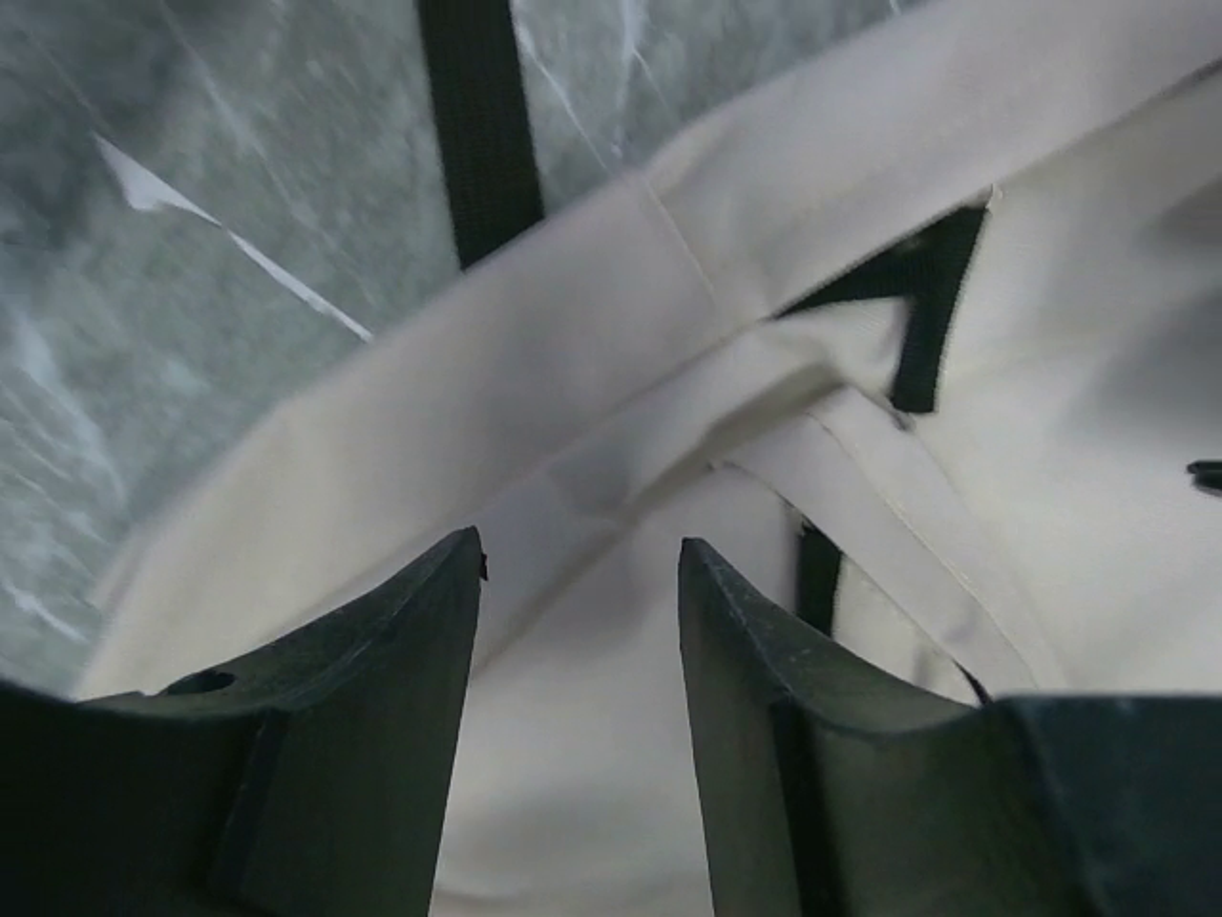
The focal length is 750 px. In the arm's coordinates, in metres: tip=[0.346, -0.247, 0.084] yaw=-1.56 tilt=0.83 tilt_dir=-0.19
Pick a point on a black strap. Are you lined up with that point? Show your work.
Black strap: at (482, 115)
Where the gripper would land, going straight down: (557, 527)
Error right in the picture ≈ -0.017 m
Error up in the picture ≈ 0.107 m
Picture right, in the arm's axes = (cos(yaw), sin(yaw)) = (cos(-1.56), sin(-1.56)) = (0.011, -1.000)
Picture up, in the arm's axes = (-sin(yaw), cos(yaw)) = (1.000, 0.011)
Move = error right × picture right + error up × picture up = -0.017 × (0.011, -1.000) + 0.107 × (1.000, 0.011) = (0.107, 0.018) m
Goal = tip + move = (0.346, -0.247) + (0.107, 0.018) = (0.453, -0.229) m
Length of the move = √(0.107² + 0.018²) = 0.109 m
Lined up (within 0.02 m)? 0.109 ≥ 0.02, so no
